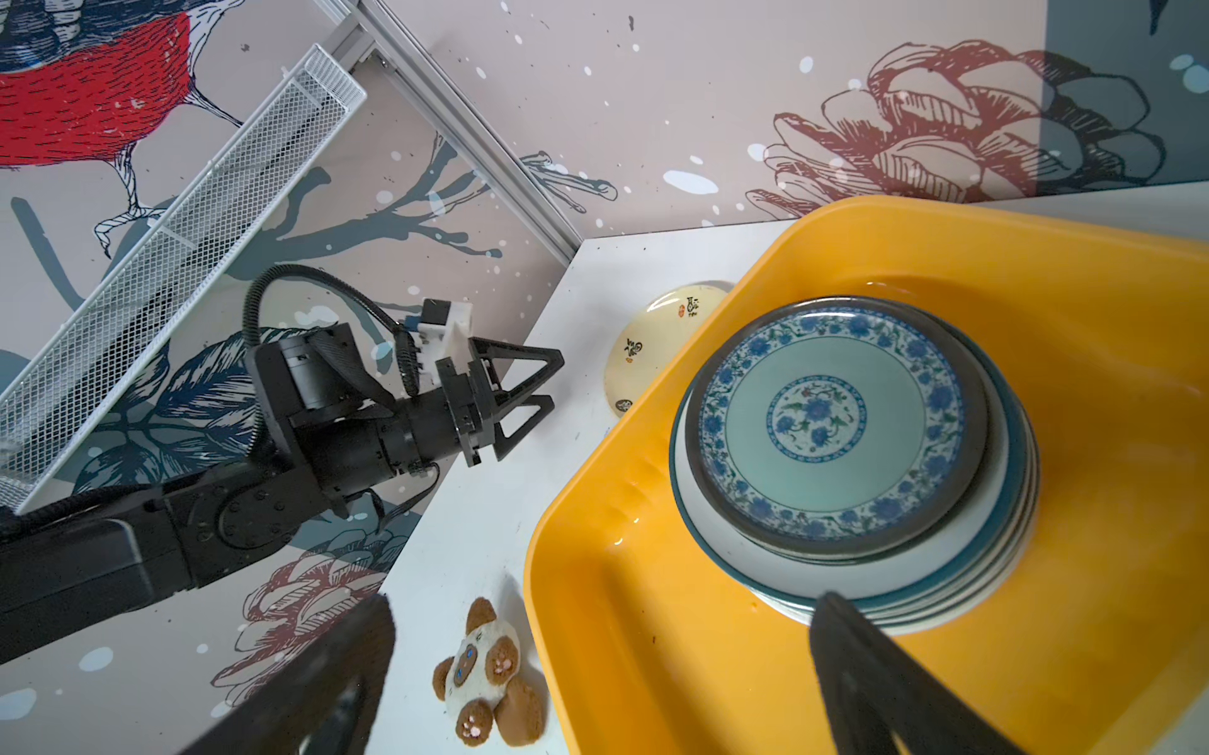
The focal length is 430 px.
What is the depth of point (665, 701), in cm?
27.3
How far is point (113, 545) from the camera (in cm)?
24.8
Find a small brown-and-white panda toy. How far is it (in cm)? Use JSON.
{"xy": [480, 687], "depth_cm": 33.0}
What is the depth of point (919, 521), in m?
0.193
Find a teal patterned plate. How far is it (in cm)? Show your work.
Location: (837, 404)
Edges: (837, 297), (837, 560)
Span in the image = 560 - 297 = 263 px
True span ~ 14.6 cm
Depth = focal length * true span / span in the image = 430 * 14.6 / 263 = 23.9 cm
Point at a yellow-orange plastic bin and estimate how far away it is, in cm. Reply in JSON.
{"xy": [677, 667], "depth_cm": 28.0}
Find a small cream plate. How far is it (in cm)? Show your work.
Location: (648, 344)
Edges: (605, 393), (700, 283)
Span in the image = sqrt((700 - 605)**2 + (393 - 283)**2) = 145 px
True span ~ 14.2 cm
Depth = focal length * true span / span in the image = 430 * 14.2 / 145 = 42.1 cm
